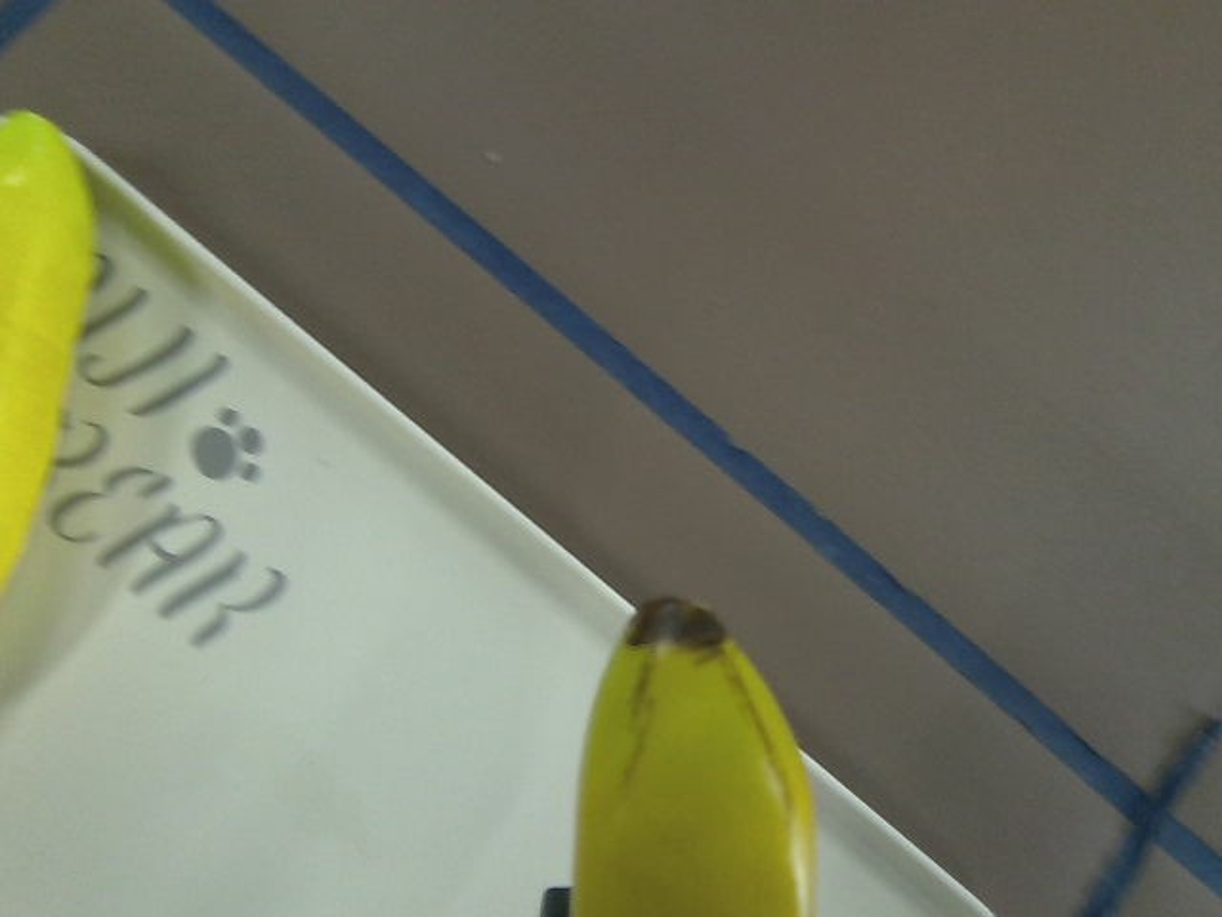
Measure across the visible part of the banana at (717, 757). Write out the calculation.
Real size ≈ 3.0 cm
Edges: (585, 757), (800, 757)
Apparent size = 800 - 585 = 215 px
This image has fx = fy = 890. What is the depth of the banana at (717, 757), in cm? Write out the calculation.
Distance = focal length × real size / apparent size = 890 × 3.0 / 215 = 12.4 cm
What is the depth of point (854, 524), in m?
0.27
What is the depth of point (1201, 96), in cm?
30.5
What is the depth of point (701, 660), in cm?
12.4
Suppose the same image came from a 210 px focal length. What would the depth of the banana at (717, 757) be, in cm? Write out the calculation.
Distance = focal length × real size / apparent size = 210 × 3.0 / 215 = 2.9 cm
